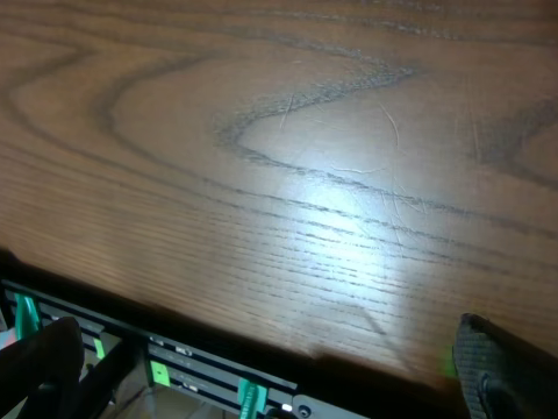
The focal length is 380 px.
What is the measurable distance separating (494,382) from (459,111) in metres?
0.132

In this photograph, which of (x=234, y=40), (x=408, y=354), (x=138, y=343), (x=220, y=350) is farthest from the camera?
(x=138, y=343)

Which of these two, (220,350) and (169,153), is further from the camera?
(220,350)

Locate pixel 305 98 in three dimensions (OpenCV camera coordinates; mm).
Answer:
(14, -58, 199)

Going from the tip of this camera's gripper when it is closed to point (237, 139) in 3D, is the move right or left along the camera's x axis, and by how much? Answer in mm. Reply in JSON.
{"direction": "left", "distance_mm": 21}

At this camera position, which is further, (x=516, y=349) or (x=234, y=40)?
(x=234, y=40)

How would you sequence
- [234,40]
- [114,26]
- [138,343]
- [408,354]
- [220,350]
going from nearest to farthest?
1. [234,40]
2. [114,26]
3. [408,354]
4. [220,350]
5. [138,343]

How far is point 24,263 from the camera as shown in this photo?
35.9 cm

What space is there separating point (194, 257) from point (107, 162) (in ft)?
0.305

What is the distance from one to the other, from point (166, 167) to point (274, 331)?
0.457ft

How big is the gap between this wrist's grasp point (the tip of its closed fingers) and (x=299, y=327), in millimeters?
177

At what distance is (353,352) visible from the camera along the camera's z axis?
0.256 meters

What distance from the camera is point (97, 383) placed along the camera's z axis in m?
0.277

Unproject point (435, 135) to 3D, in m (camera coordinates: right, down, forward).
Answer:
(0.075, -0.036, 0.184)

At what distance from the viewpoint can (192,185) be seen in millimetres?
247

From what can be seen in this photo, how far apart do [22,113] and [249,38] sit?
0.646 feet

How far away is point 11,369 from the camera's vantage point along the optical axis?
2.70 inches

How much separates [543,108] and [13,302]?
0.440m

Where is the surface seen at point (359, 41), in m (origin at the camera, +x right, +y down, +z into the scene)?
(0.038, -0.079, 0.178)

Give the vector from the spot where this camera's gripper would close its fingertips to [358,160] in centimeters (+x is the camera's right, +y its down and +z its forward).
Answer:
(4.6, -6.1, 10.7)

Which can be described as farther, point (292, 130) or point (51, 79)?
point (51, 79)

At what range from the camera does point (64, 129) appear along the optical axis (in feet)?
0.880

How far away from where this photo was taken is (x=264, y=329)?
27.8cm

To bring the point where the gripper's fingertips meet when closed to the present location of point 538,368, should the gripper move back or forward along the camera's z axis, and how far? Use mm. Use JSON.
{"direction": "back", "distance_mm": 25}

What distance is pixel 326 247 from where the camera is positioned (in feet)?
0.757

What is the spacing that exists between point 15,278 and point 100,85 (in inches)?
8.95

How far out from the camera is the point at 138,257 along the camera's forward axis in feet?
0.970
